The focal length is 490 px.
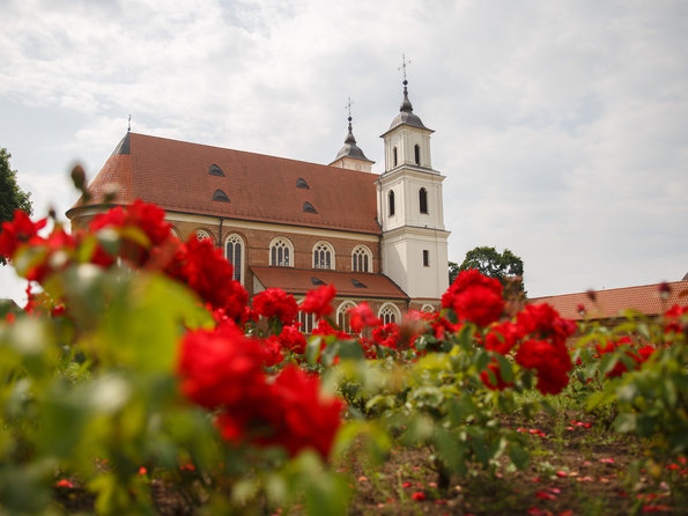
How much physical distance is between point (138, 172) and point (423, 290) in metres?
16.0

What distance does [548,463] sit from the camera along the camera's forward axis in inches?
119

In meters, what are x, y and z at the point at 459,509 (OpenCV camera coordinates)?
(0.55, 1.19, 2.33)

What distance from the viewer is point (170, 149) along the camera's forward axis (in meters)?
25.4

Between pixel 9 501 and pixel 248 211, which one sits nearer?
pixel 9 501

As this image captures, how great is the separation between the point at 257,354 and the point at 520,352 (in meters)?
1.34

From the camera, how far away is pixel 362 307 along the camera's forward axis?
8.68 feet

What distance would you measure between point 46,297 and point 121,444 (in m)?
1.16

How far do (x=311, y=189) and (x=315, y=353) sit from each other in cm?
2693

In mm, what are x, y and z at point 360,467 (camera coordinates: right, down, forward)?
(102, 1318, 3104)

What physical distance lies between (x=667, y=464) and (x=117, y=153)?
25.8m

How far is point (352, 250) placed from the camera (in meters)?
28.1

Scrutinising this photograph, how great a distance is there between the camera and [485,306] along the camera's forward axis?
2091 mm

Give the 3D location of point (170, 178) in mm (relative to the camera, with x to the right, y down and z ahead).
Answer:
(-8479, -3875, 24106)

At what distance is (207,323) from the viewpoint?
1440 mm

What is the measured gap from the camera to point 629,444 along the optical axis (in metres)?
3.45

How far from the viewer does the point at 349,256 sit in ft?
91.6

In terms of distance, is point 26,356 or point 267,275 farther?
point 267,275

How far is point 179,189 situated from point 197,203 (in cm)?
107

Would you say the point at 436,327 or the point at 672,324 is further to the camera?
the point at 436,327

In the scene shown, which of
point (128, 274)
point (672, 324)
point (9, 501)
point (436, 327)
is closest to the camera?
point (9, 501)

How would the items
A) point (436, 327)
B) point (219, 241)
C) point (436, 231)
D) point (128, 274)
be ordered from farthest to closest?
point (436, 231) → point (219, 241) → point (436, 327) → point (128, 274)

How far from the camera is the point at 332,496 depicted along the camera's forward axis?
3.13ft
